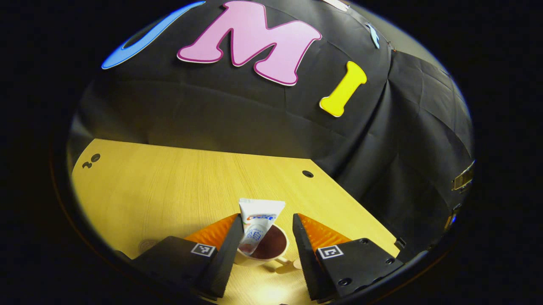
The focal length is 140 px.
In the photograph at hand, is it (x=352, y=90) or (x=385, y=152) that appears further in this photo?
(x=385, y=152)

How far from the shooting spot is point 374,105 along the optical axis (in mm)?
553

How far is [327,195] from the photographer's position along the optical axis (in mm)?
445

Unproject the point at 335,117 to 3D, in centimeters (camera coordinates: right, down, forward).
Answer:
(28.1, -19.8, 53.4)

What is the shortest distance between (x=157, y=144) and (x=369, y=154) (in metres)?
1.004

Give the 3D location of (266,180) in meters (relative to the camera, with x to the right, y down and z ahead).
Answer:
(-0.017, 0.086, 0.429)

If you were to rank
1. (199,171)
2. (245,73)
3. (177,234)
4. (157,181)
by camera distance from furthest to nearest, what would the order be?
(199,171) > (245,73) > (157,181) > (177,234)

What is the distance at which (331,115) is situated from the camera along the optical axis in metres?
0.523

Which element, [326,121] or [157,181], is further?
[326,121]

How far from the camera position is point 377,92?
496 mm

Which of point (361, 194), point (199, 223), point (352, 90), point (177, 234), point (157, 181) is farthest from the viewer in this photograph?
point (361, 194)

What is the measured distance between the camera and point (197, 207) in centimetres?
24.5

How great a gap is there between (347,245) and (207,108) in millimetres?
439

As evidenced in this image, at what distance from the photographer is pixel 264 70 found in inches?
12.54

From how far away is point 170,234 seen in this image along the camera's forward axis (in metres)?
0.156

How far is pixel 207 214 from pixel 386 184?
2.811 ft

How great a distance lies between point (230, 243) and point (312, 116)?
0.528 meters

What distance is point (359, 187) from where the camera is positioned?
687mm

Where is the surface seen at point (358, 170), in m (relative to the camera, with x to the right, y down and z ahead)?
(0.505, 0.093, 0.675)

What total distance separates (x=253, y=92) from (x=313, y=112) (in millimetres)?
250

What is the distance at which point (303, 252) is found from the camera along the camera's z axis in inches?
2.96

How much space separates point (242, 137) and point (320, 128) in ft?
1.108

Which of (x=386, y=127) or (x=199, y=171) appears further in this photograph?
(x=386, y=127)
